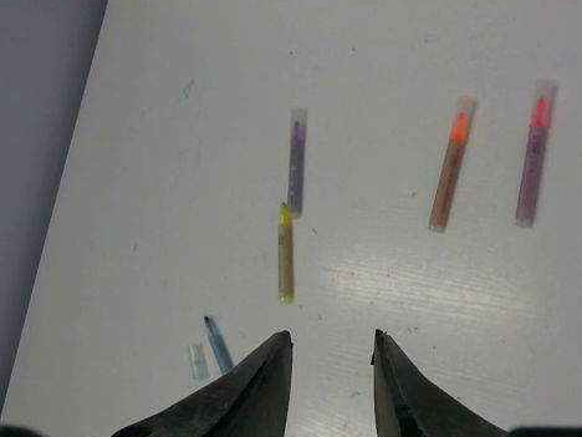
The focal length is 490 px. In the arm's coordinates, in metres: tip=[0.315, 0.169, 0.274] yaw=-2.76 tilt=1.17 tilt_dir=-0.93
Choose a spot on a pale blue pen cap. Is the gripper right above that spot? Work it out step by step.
Pale blue pen cap: pixel (198, 359)
Spot straight below the gripper: (523, 374)
Offset right in the picture ≈ -0.343 m
Offset up in the picture ≈ 0.021 m
Picture right, in the arm's axes = (cos(yaw), sin(yaw)) = (cos(-2.76), sin(-2.76)) = (-0.928, -0.372)
Picture up, in the arm's axes = (-sin(yaw), cos(yaw)) = (0.372, -0.928)
Move = offset right × picture right + offset up × picture up = -0.343 × (-0.928, -0.372) + 0.021 × (0.372, -0.928) = (0.326, 0.108) m
New position = tip + move = (0.315, 0.169) + (0.326, 0.108) = (0.641, 0.277) m
Distance to move = √(0.326² + 0.108²) = 0.343 m
Lined up (within 0.02 m)? 0.343 ≥ 0.02, so no
